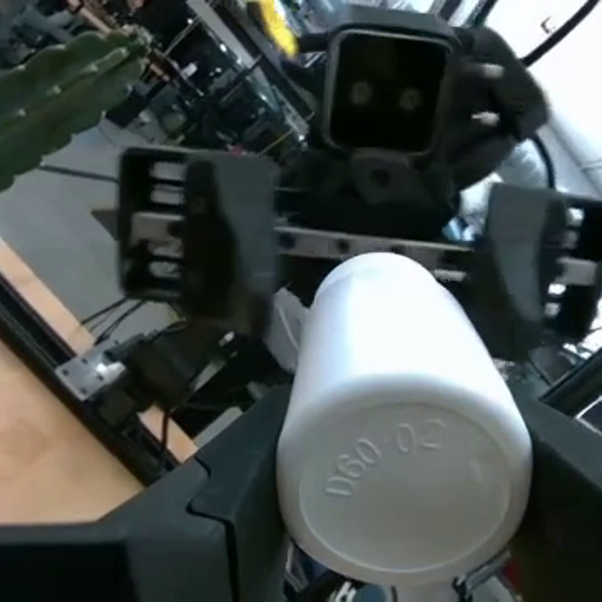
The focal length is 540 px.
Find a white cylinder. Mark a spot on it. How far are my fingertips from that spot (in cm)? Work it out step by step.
Where the fingertips would meet: at (382, 400), depth ≈ 11.0 cm
White cylinder: at (403, 425), depth ≈ 7.8 cm
Ahead = object depth - fingertip depth = 7.8 - 11.0 = -3.2 cm
Right of the fingertips ≈ 0.0 cm
Down from the fingertips ≈ -0.2 cm
Straight-line distance = sqrt(ahead^2 + right^2 + down^2) = sqrt((-3.2)^2 + 0.0^2 + (-0.2)^2) = 3.2 cm
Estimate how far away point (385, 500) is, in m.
0.082
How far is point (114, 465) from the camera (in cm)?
65.7
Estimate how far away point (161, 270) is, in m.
0.204
